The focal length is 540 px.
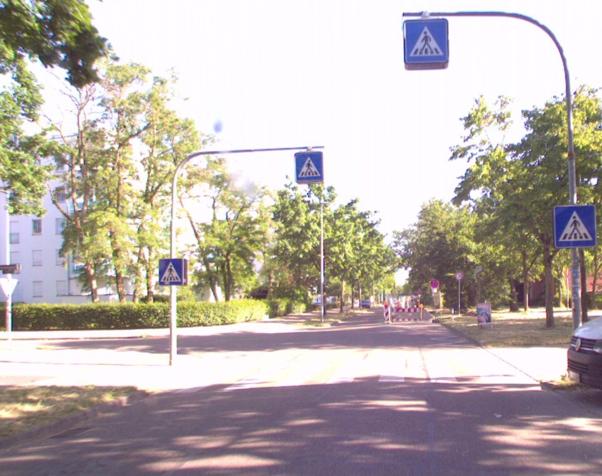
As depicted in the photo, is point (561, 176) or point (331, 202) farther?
point (331, 202)

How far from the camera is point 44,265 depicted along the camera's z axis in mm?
52844

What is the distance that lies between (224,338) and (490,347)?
13225mm

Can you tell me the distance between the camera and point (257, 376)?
38.7 feet

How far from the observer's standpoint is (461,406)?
703 cm

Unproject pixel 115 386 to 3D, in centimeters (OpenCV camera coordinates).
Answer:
(-334, 277, 1060)

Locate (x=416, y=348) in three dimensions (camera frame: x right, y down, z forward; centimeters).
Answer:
(359, 333, 1591)

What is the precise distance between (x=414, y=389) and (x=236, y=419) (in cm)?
297

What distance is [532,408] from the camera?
6725 millimetres

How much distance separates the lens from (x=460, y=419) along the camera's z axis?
623 centimetres

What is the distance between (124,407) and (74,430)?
1.52 m

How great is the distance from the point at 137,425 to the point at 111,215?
101 ft

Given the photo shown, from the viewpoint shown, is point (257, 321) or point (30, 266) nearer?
point (257, 321)

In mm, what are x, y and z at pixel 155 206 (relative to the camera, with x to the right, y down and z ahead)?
(-10728, -2213, 45058)

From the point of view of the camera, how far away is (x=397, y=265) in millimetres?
71533

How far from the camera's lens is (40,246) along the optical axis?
53150 mm

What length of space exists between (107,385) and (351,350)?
713 centimetres

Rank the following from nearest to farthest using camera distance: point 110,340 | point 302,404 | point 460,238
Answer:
point 302,404, point 110,340, point 460,238

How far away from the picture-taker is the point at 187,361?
16.1 meters

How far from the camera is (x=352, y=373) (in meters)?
10.9

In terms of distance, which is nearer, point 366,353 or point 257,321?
point 366,353

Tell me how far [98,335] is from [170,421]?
2430 cm

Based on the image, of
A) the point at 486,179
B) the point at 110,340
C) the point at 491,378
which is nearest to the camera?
the point at 491,378
